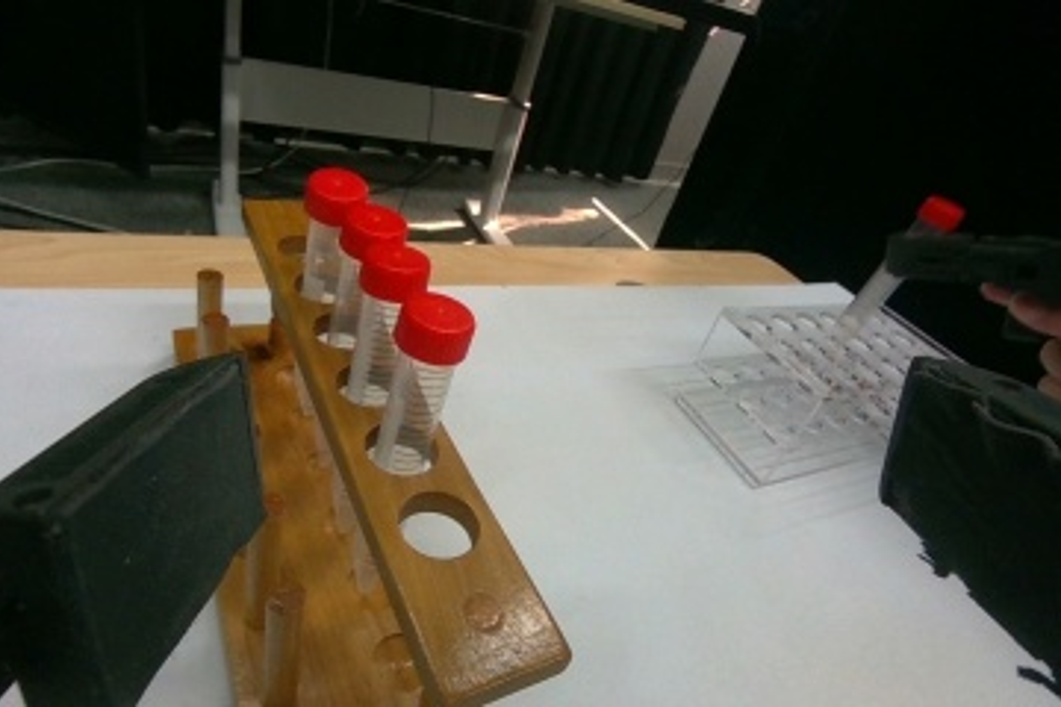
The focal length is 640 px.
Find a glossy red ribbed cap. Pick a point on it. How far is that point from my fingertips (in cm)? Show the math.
Where the fingertips would meet: at (564, 397), depth ≈ 11.4 cm
Glossy red ribbed cap: at (393, 272), depth ≈ 18.7 cm
Ahead = object depth - fingertip depth = 18.7 - 11.4 = 7.3 cm
Right of the fingertips ≈ -4.4 cm
Down from the fingertips ≈ -3.2 cm
Distance = √(ahead² + right² + down²) = √(7.3² + (-4.4)² + (-3.2)²) = 9.1 cm
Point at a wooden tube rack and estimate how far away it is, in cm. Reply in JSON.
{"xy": [446, 640], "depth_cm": 15.0}
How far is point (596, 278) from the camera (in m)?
0.573
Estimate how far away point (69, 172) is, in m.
1.620
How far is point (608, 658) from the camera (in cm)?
25.4
